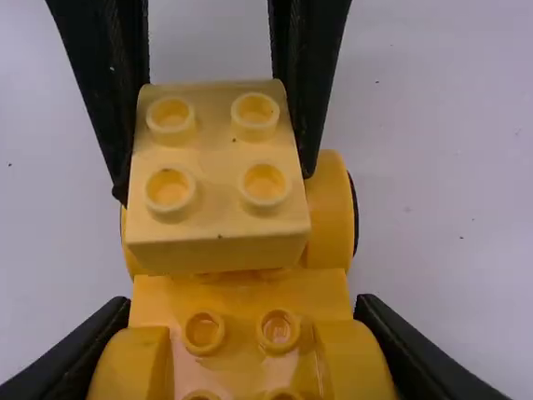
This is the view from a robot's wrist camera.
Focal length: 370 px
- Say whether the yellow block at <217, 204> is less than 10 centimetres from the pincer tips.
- yes
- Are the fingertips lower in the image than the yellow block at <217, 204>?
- yes
